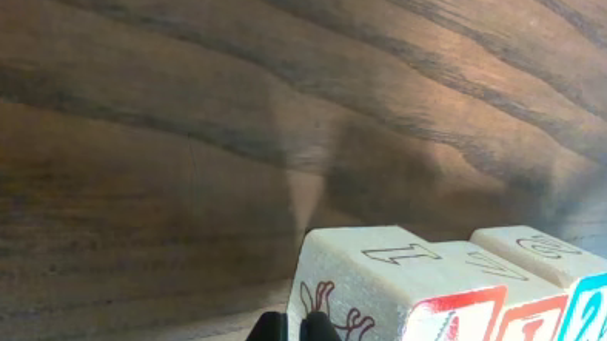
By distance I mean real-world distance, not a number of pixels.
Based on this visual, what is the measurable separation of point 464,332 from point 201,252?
52 mm

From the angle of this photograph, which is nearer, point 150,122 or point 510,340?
point 150,122

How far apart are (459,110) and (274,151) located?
5.3 cm

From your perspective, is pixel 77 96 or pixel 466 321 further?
pixel 466 321

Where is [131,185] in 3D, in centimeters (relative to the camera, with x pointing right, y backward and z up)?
(-2.8, -8.0, -0.2)

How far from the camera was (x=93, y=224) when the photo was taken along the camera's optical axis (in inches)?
3.07

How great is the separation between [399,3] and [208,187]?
0.175 ft

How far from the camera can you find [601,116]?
17.0cm

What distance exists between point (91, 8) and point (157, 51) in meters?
0.011

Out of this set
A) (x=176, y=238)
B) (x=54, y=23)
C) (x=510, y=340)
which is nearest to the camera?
(x=54, y=23)

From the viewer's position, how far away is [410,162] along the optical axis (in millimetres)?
119

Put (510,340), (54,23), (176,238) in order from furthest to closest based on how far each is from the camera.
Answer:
(510,340)
(176,238)
(54,23)

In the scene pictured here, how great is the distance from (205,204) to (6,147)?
0.033 meters

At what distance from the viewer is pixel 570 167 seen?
0.550 feet

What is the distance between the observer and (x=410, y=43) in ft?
0.350

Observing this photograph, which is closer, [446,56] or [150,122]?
[150,122]

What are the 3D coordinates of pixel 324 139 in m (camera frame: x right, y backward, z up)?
(0.004, -0.101, 0.006)

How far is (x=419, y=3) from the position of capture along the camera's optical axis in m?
0.104

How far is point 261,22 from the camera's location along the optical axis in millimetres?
84

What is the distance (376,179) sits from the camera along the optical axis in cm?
11.4

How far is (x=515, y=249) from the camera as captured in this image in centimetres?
13.3

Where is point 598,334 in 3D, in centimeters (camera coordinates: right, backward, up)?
(8.2, -14.1, -4.5)

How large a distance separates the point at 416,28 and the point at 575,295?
0.245 feet
